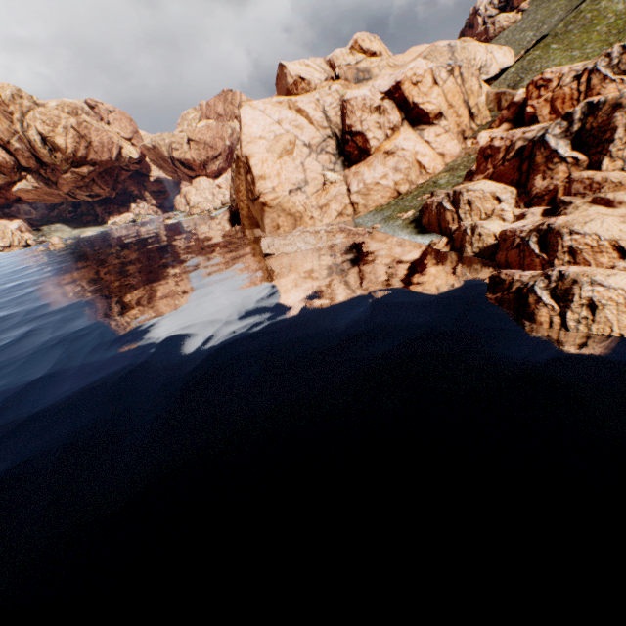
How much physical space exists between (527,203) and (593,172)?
4.14 m

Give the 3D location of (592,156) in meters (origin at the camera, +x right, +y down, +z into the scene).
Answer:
(19.06, -10.65, 21.36)

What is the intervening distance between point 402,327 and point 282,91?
67.5 metres

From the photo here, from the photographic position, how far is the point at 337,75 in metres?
58.3

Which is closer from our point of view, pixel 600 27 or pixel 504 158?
pixel 504 158

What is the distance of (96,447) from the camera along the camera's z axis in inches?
485

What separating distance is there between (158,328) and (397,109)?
51.5 m

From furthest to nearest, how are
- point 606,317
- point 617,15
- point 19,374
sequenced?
point 617,15 → point 19,374 → point 606,317

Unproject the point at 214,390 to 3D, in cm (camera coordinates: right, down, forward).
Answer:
(-452, 358, 1440)

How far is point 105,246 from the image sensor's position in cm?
6894

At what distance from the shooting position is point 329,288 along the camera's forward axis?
23.6m

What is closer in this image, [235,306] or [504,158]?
[235,306]

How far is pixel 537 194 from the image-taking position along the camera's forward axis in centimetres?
2400

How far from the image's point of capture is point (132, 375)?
16.8 m

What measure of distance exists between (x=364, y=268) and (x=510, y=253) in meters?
10.4

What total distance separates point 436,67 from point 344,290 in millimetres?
49949

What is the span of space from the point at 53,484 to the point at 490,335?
1843cm

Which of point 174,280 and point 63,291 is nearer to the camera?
point 174,280

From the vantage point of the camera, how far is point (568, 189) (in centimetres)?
2219

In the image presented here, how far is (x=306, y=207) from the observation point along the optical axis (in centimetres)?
4816

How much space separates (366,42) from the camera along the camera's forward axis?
6969 cm

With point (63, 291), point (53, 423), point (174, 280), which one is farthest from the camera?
point (63, 291)

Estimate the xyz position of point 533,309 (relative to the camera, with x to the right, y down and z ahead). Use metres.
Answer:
(10.61, -0.16, 15.05)
